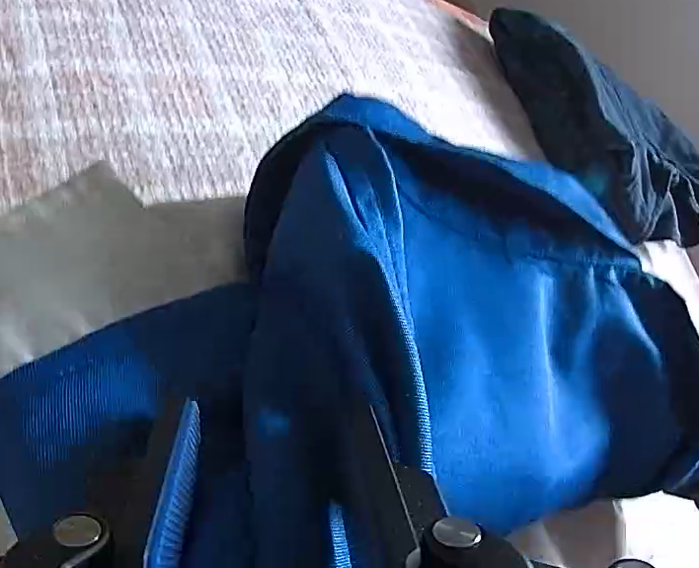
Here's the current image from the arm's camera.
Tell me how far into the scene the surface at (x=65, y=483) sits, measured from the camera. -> Its depth is about 113 mm.
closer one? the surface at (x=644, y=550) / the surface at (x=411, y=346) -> The surface at (x=411, y=346) is closest.
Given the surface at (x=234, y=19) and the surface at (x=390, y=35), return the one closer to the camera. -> Closer: the surface at (x=234, y=19)
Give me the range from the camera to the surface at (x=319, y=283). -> 144 mm.
